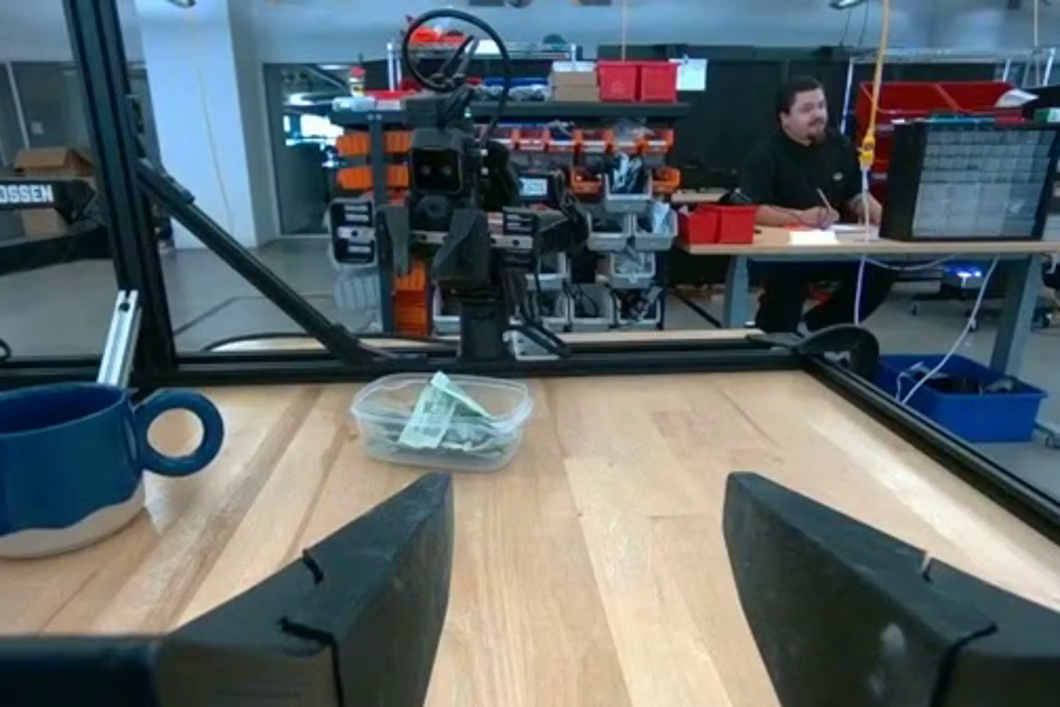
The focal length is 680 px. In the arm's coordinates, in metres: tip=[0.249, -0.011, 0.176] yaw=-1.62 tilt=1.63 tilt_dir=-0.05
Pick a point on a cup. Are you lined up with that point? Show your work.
Cup: at (47, 451)
Going straight down, the gripper lands: below the image
Gap right in the image ≈ -0.302 m
Gap up in the image ≈ 0.279 m
Image right, in the arm's axes = (cos(yaw), sin(yaw)) = (cos(-1.62), sin(-1.62)) = (-0.049, -0.999)
Image up, in the arm's axes = (-sin(yaw), cos(yaw)) = (0.999, -0.049)
Move = gap right × image right + gap up × image up = -0.302 × (-0.049, -0.999) + 0.279 × (0.999, -0.049) = (0.294, 0.288) m
New position = tip + move = (0.249, -0.011) + (0.294, 0.288) = (0.543, 0.277) m
Length of the move = √(0.294² + 0.288²) = 0.412 m
Lined up (within 0.02 m)? 0.412 ≥ 0.02, so no
